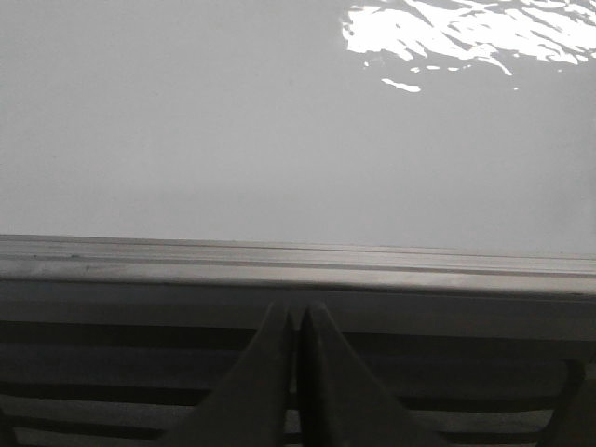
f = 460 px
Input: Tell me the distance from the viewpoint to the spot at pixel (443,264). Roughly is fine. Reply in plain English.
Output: Depth: 21 centimetres.
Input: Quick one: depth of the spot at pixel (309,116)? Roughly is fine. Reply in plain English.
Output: I'd estimate 22 centimetres.
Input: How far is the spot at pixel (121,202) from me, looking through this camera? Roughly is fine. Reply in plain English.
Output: It's about 21 centimetres away.
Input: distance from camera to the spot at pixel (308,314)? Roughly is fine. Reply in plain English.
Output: Approximately 11 centimetres.
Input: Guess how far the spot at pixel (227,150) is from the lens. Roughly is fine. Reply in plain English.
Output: Roughly 22 centimetres.
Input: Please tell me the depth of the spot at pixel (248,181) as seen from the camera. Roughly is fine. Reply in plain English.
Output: Maybe 22 centimetres.
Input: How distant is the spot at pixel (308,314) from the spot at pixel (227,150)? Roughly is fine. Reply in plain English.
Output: Just about 13 centimetres.
